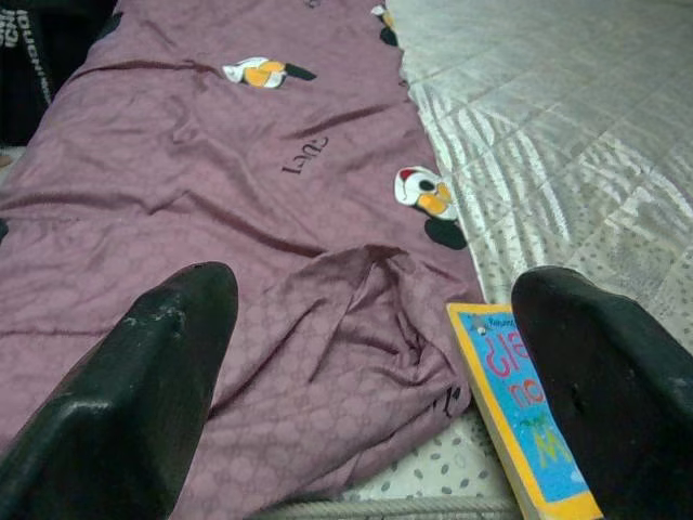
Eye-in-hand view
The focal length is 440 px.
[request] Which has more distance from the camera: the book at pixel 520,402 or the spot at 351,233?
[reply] The spot at 351,233
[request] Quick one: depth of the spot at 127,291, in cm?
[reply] 37.6 cm
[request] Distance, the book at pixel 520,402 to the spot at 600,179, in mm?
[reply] 434 mm
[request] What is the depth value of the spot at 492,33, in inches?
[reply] 37.2 in
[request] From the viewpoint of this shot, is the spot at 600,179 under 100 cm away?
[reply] Yes
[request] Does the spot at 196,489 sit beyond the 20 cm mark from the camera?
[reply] Yes
